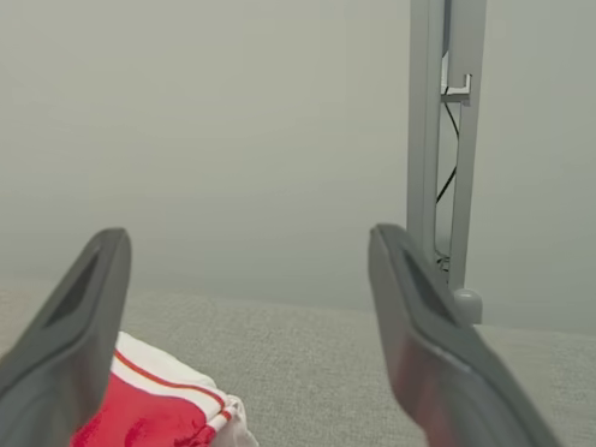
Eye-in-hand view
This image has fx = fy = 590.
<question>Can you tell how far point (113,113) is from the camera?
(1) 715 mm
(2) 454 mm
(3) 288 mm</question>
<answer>1</answer>
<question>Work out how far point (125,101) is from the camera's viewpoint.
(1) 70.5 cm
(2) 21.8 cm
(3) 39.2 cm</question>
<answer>1</answer>
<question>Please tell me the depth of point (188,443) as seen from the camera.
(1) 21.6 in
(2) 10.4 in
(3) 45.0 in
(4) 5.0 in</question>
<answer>2</answer>
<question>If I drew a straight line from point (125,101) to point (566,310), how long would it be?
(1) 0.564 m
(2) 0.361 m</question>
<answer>1</answer>
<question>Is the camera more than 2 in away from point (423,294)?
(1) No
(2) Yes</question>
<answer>2</answer>
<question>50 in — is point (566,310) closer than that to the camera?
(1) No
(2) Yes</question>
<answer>2</answer>
